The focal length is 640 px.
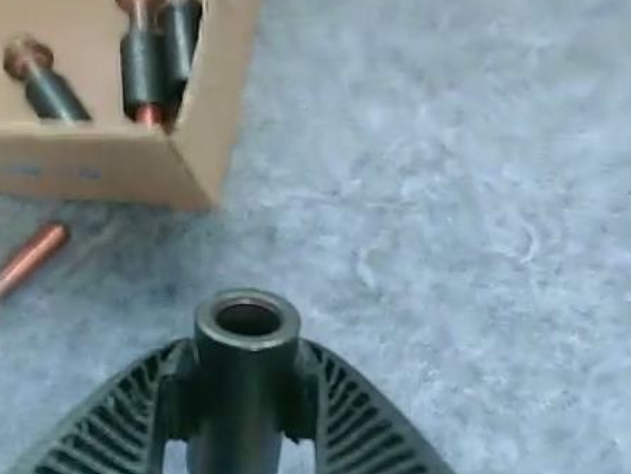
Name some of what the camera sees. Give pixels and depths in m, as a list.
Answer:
- sleeve [239,435]: 0.108 m

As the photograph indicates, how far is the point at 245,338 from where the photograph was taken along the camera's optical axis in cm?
10.0

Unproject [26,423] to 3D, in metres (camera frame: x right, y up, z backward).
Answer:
(-0.097, -0.062, -0.209)

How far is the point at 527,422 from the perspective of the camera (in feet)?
0.608

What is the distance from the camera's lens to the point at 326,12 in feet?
0.832

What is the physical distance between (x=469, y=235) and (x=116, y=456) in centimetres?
14.7

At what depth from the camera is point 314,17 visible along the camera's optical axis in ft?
0.831

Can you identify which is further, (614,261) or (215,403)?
(614,261)

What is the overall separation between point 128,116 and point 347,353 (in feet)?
0.396

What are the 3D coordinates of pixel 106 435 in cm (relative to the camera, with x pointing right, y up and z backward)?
(-3.0, -2.8, -9.0)

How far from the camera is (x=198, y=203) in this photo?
224mm

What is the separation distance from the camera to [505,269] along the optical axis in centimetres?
20.3

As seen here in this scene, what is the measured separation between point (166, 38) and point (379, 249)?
114mm

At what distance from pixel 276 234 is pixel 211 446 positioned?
0.116 meters

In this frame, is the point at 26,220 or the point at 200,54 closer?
the point at 200,54

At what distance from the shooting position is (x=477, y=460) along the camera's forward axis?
0.184 meters

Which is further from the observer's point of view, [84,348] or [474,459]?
[84,348]

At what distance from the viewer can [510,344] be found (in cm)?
19.4
